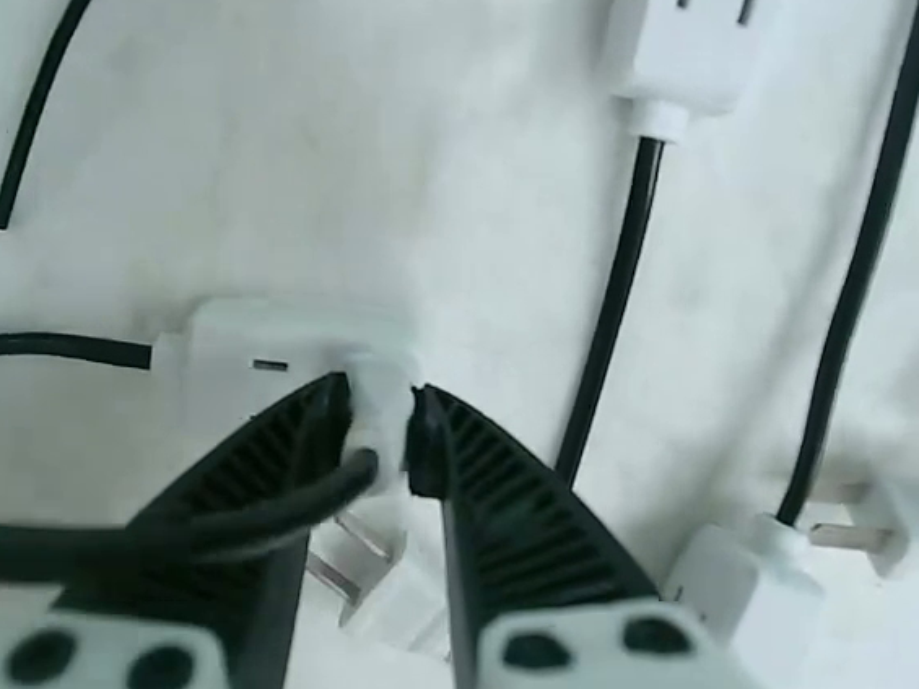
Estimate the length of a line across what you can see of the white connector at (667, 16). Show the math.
Actual span ≈ 2.8 cm
Endpoints: (614, 3), (768, 42)
Span in pixels = √((768 − 614)² + (42 − 3)²) = 159 px
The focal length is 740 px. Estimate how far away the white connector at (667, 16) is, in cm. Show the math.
Distance from the camera = focal length × actual span ÷ span in pixels = 740 × 2.8 ÷ 159 = 13.0 cm
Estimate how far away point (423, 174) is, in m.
0.15
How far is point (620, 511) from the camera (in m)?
0.17
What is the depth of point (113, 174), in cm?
15.7
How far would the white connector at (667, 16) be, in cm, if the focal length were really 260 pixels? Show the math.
Distance from the camera = focal length × actual span ÷ span in pixels = 260 × 2.8 ÷ 159 = 4.6 cm
